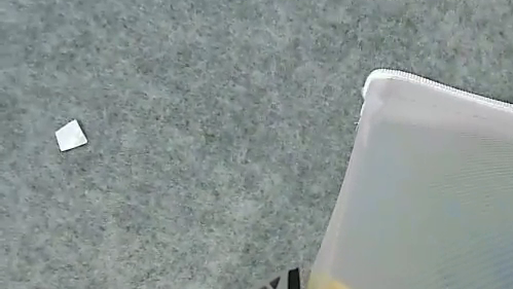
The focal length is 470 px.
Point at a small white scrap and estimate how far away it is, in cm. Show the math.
Location: (71, 135)
Edges: (56, 143), (83, 130)
Size in the image = √((83 − 56)² + (143 − 130)²) = 30 px
True size ≈ 1.5 cm
Depth = focal length × true size ÷ size in the image = 470 × 1.5 ÷ 30 = 23.5 cm
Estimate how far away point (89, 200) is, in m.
0.236
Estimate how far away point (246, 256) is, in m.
0.245
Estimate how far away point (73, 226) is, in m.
0.238
